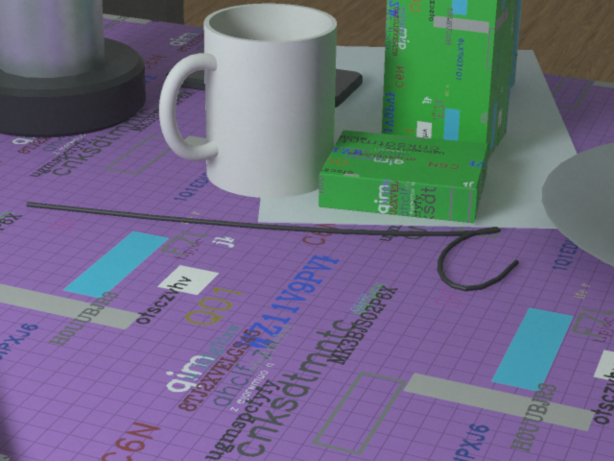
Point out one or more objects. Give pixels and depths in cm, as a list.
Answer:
- box (405, 176): 82.4 cm

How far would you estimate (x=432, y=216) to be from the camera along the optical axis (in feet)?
2.70

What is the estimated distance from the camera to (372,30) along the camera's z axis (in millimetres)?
3804

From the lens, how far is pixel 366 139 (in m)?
0.88

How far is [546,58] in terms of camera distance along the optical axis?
11.826 feet

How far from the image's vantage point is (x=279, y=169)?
2.757 feet

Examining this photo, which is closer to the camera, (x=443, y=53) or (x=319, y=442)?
(x=319, y=442)

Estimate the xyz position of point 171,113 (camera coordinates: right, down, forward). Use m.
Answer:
(-0.082, -0.070, 0.822)

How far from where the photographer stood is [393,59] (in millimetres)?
886

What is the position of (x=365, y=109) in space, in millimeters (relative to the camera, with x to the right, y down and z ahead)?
(42, -89, 994)

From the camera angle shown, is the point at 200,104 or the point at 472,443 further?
the point at 200,104

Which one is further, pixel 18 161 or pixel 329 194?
pixel 18 161

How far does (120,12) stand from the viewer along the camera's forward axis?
9.271 ft

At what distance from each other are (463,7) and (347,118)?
0.15m

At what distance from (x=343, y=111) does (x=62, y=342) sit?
0.37 metres

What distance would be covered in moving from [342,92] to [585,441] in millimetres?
445

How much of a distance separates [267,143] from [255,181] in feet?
0.09

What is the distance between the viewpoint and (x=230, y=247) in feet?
2.58
